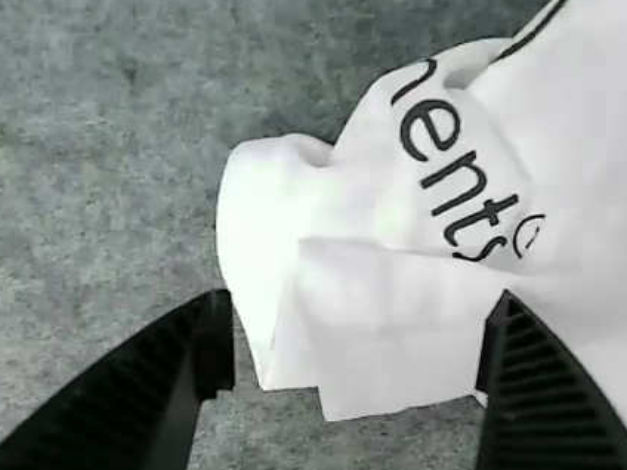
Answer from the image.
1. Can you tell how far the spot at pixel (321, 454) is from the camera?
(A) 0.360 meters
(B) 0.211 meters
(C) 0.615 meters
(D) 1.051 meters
B
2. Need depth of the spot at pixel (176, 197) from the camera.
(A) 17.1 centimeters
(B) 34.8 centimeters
A
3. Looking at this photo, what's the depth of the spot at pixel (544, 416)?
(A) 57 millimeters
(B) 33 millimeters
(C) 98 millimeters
C
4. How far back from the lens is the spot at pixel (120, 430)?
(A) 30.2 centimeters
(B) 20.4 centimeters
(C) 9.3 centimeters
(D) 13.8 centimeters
C
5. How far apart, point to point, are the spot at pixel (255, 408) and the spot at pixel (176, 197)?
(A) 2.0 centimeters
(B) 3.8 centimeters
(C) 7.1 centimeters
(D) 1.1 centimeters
C
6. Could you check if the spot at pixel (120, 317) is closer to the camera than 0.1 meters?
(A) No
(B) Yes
A
